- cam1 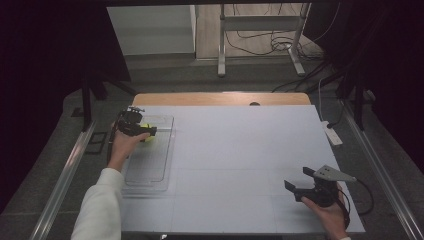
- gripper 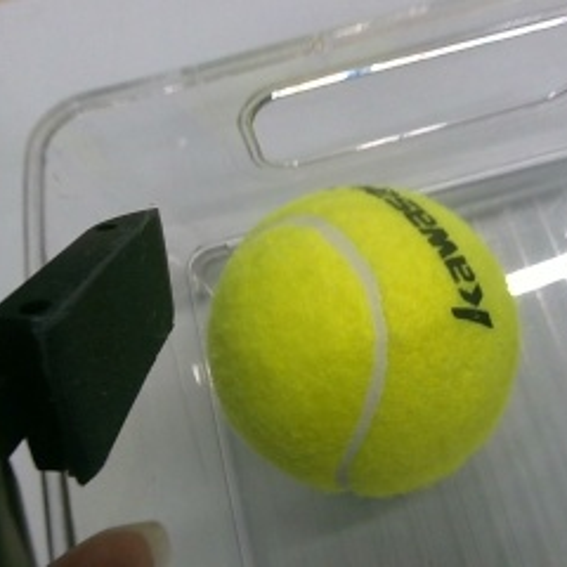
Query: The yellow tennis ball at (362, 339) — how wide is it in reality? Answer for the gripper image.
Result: around 2.3 inches
